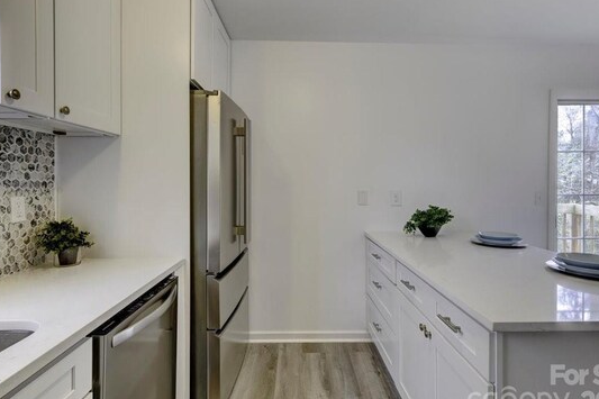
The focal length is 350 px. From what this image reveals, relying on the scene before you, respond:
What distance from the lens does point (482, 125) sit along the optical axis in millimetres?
2794

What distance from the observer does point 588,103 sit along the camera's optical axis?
284 centimetres

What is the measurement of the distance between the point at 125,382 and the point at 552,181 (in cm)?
320

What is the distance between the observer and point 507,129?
2796 mm

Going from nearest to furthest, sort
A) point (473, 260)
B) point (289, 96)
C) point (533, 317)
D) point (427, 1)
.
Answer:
1. point (533, 317)
2. point (473, 260)
3. point (427, 1)
4. point (289, 96)

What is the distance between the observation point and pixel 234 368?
7.04 feet

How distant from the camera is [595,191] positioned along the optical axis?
9.36 feet

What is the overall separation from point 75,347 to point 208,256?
2.85 ft

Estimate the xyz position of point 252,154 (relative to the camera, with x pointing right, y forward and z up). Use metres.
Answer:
(-0.37, 2.72, 0.35)

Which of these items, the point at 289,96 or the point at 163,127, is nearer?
the point at 163,127

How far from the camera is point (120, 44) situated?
1732mm

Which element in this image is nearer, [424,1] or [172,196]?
[172,196]

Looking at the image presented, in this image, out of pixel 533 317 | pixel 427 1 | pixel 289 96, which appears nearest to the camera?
pixel 533 317

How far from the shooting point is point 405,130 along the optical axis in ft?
9.12

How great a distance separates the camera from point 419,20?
2354 mm

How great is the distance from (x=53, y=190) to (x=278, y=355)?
179cm

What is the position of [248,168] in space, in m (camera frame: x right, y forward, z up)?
(-0.36, 2.49, 0.23)

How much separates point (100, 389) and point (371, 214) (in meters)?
2.14

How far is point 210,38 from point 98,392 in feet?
6.12

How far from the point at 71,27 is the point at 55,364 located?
1.23 m

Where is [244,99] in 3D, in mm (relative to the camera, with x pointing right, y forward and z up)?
(-430, 2721, 788)

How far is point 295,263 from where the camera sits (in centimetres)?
277

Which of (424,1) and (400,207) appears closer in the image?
(424,1)
